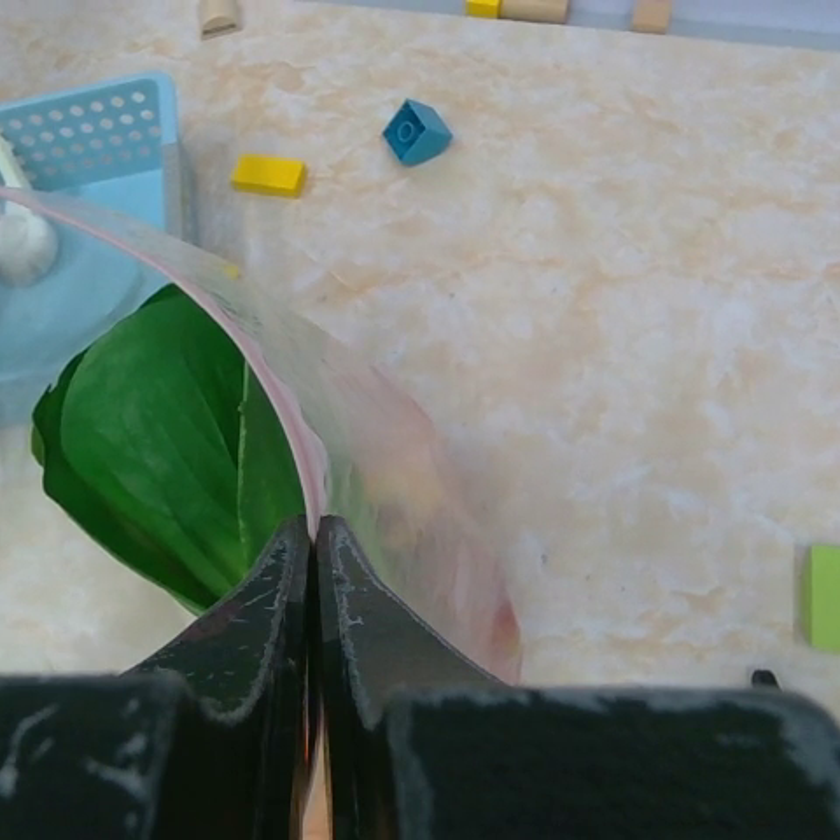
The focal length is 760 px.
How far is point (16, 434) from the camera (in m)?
0.516
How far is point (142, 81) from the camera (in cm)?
50.0
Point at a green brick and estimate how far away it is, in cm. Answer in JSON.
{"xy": [839, 564], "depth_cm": 39.4}
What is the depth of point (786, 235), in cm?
48.1
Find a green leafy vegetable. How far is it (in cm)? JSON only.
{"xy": [158, 438], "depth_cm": 21.3}
